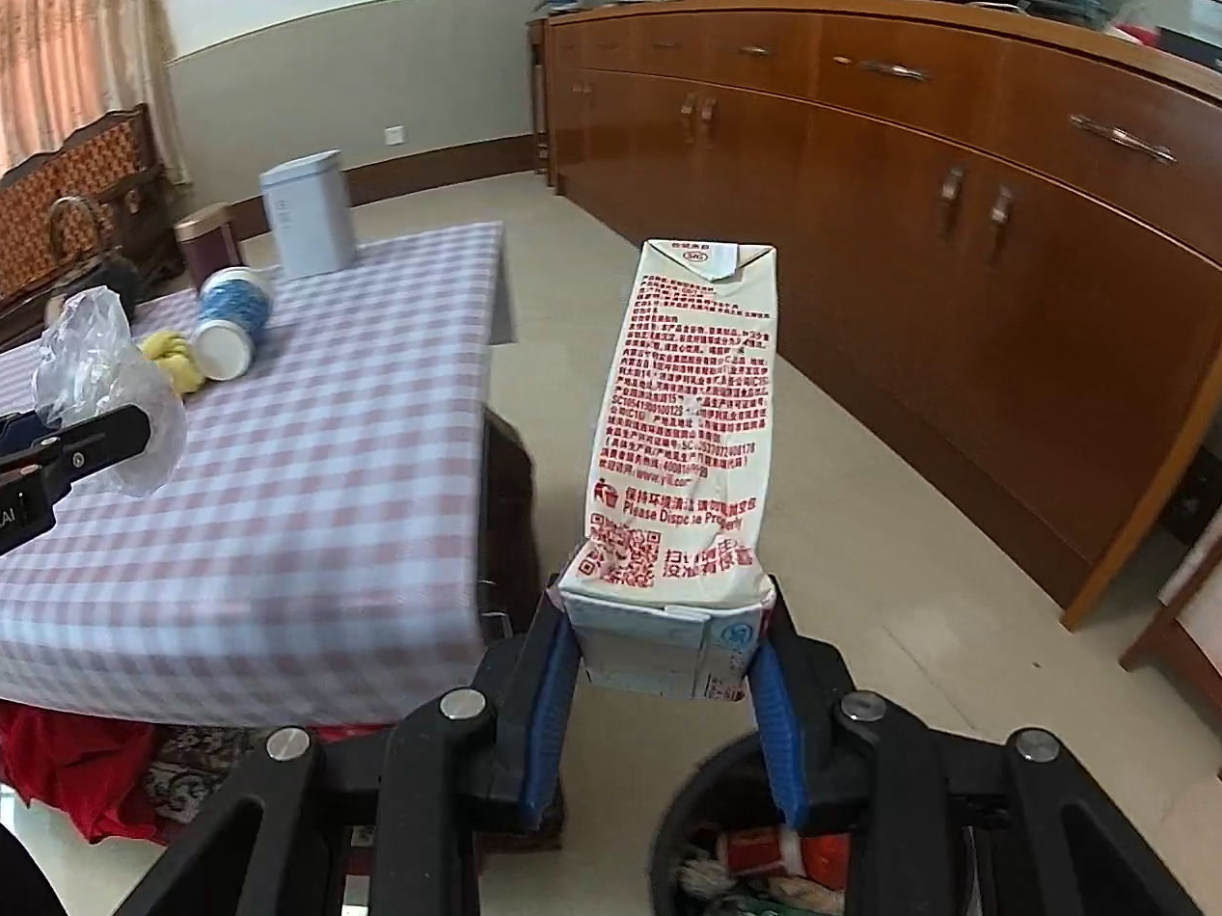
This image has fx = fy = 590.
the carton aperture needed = 3.3 centimetres.
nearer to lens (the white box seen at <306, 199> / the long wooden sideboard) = The white box.
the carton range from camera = 9.8 centimetres.
